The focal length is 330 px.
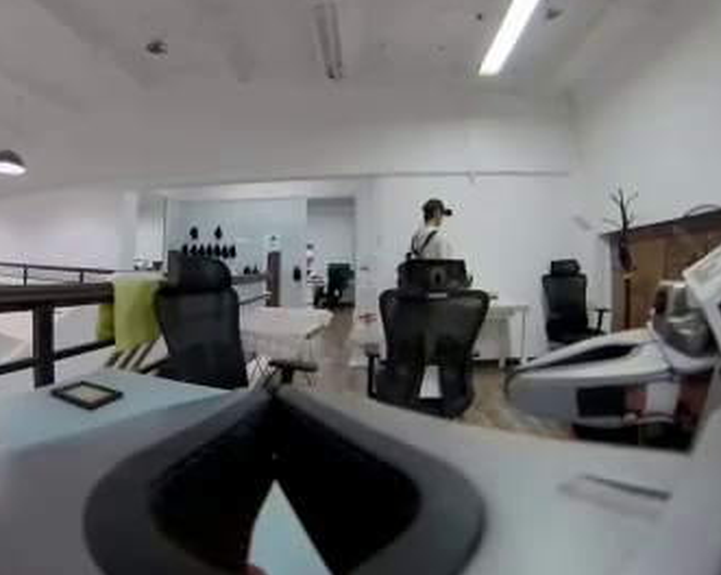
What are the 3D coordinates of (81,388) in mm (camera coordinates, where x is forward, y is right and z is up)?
(632, -672, -293)

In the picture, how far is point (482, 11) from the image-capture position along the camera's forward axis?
2.512 m

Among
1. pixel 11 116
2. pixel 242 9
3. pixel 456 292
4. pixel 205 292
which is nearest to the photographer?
pixel 205 292

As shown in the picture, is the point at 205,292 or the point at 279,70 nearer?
the point at 205,292

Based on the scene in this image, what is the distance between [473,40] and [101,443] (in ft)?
13.361

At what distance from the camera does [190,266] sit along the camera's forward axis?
1301mm

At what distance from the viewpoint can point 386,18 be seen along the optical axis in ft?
8.555

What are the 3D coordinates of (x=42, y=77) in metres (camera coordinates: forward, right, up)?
(2.286, -3.861, 2.592)

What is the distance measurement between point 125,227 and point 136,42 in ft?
8.622

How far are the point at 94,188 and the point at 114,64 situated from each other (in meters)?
1.990

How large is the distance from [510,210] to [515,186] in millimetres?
285

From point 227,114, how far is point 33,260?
395.6 centimetres

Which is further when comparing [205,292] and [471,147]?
[471,147]

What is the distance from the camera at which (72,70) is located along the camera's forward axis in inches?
95.64

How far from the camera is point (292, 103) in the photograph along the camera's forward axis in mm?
3645

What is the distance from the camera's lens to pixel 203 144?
3.668m

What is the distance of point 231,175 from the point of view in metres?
3.706

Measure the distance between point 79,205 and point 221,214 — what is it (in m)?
2.371

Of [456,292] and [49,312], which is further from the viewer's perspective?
[456,292]

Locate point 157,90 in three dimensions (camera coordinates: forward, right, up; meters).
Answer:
(3.521, -2.783, 2.820)

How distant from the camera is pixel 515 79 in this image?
3461 millimetres

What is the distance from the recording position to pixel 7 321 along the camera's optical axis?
10.139 ft

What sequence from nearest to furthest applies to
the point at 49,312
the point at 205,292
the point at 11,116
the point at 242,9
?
the point at 49,312 → the point at 205,292 → the point at 242,9 → the point at 11,116
